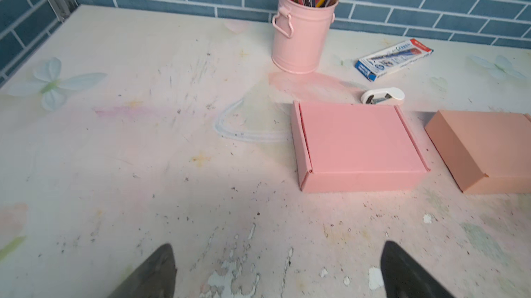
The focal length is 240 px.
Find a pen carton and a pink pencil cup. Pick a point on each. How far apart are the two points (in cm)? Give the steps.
Pen carton: at (394, 58), depth ≈ 47.7 cm
Pink pencil cup: at (299, 36), depth ≈ 37.8 cm
Difference across the image ≈ 20.3 cm
Depth difference = 47.7 − 37.8 = 9.9 cm
Straight-line distance = √(difference across the image² + depth difference²) = √(20.3² + 9.9²) = 22.6 cm
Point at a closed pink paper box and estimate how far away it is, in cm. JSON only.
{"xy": [357, 149], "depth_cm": 28.9}
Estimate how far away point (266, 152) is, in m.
0.320
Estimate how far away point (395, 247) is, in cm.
8.6
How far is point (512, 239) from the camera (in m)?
0.289
